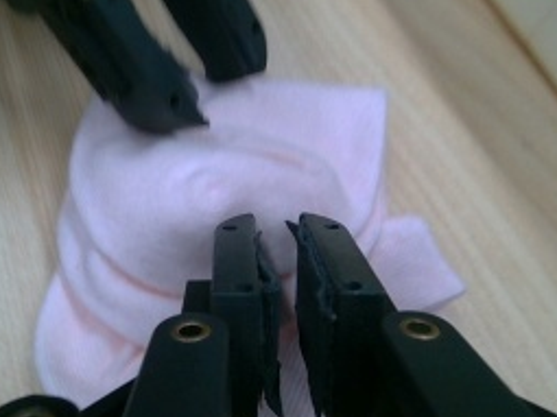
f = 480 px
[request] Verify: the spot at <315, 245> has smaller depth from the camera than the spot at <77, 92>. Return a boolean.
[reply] true
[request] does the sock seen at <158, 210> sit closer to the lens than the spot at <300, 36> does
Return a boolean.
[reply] true
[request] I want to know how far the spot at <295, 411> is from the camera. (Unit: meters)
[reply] 0.094
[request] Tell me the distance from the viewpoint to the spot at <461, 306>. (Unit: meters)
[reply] 0.134
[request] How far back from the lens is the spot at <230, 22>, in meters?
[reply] 0.128
